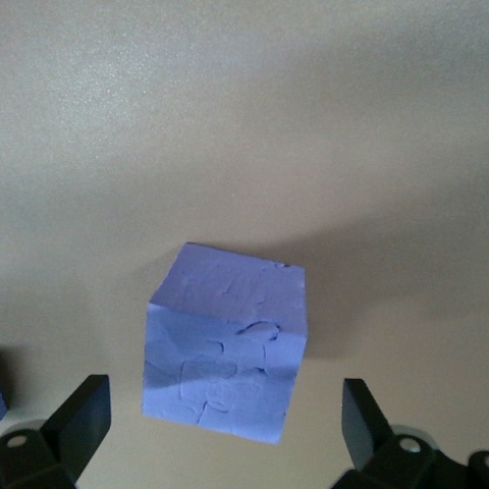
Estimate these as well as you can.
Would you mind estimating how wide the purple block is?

~6.0 cm

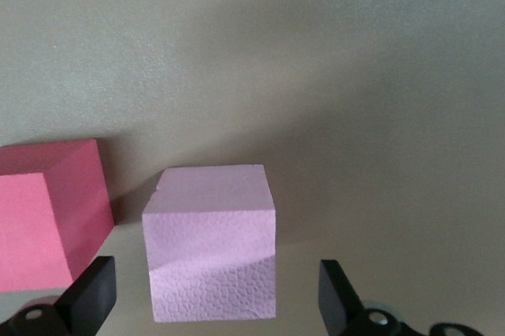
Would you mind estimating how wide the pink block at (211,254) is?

~6.0 cm

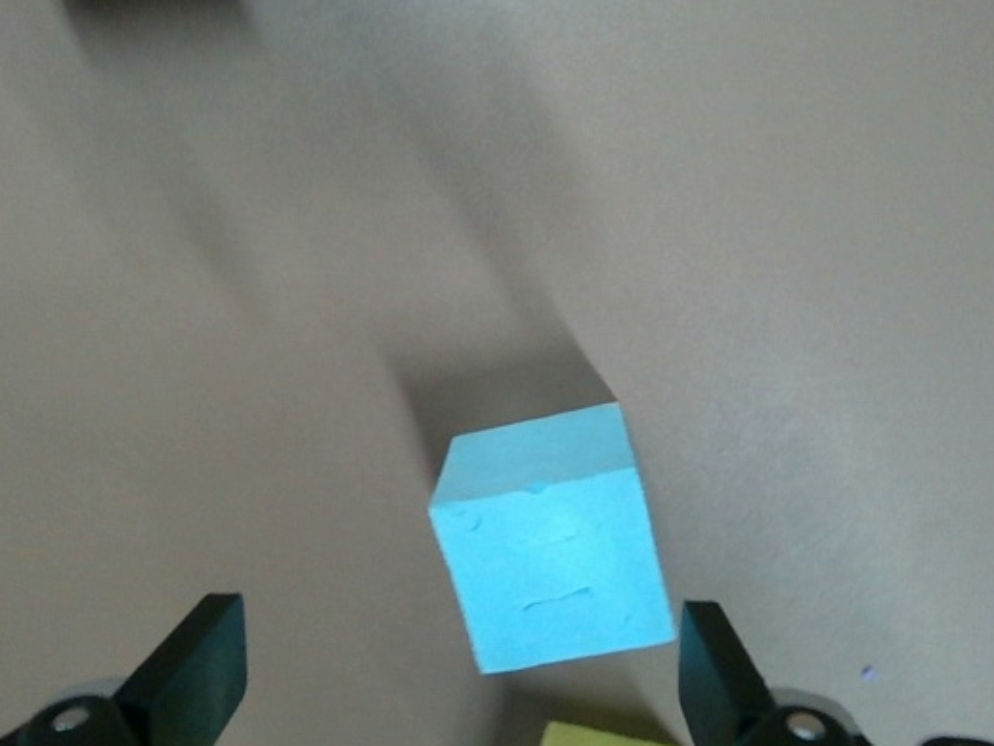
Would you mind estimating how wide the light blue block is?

~6.2 cm

